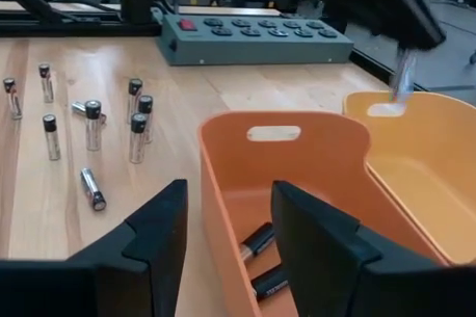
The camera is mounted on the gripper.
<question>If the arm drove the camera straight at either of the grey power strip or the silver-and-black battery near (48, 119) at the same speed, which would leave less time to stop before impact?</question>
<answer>the silver-and-black battery</answer>
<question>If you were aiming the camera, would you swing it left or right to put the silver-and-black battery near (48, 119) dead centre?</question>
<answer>left</answer>
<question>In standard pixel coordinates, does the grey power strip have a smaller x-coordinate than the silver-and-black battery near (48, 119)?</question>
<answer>no</answer>
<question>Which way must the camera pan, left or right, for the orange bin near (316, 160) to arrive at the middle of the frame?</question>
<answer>right</answer>
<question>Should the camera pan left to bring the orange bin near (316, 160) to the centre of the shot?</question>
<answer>no</answer>
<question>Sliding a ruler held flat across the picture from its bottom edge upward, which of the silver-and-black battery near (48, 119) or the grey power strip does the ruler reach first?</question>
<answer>the silver-and-black battery</answer>
